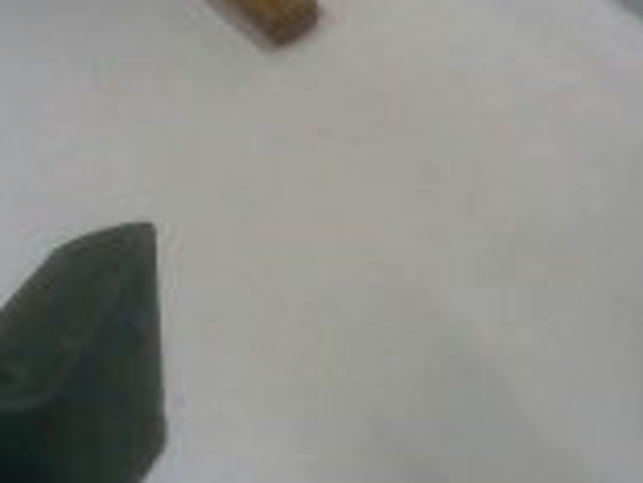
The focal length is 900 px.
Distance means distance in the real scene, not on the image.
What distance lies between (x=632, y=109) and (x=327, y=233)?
79 mm

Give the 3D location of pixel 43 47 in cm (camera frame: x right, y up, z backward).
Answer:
(-7.9, 5.5, -25.5)

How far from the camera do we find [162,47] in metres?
0.248

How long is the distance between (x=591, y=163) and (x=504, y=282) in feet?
0.125

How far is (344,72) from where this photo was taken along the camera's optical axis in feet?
0.760

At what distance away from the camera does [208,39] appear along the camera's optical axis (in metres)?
0.247

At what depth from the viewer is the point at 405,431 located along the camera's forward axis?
17.5cm

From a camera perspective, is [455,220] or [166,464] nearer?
[166,464]

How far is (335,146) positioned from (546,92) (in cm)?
5.3

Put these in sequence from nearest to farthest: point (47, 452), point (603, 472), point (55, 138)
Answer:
point (47, 452)
point (603, 472)
point (55, 138)

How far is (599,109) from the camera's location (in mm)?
213

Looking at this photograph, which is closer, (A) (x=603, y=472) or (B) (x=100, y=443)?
(B) (x=100, y=443)

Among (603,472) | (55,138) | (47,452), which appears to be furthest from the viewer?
(55,138)

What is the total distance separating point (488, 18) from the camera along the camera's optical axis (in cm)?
23.6

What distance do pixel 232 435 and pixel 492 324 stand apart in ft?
0.188

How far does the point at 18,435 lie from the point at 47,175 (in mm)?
172

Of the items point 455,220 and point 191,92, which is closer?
point 455,220

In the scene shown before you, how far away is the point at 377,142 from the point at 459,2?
0.053 meters

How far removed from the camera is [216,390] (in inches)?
7.31

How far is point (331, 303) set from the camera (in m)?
0.193

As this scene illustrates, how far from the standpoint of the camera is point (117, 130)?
0.762 feet

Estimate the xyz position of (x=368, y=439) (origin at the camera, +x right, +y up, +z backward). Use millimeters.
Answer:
(9, -38, -175)

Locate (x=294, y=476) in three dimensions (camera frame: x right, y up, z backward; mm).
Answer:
(-5, -45, -173)
